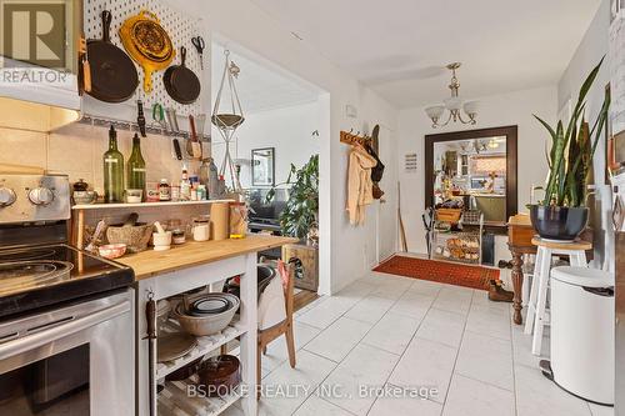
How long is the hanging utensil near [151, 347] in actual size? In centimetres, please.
It's about 42.1 centimetres long.
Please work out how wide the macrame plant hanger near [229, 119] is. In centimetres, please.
Approximately 19.6 centimetres.
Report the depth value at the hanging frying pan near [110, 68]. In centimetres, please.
Roughly 147.9 centimetres.
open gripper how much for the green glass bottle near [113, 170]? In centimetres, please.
Around 8.0 centimetres, I'd say.
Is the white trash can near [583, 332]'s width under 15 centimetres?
no
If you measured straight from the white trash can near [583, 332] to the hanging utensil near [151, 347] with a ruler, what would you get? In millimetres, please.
The distance is about 1949 millimetres.
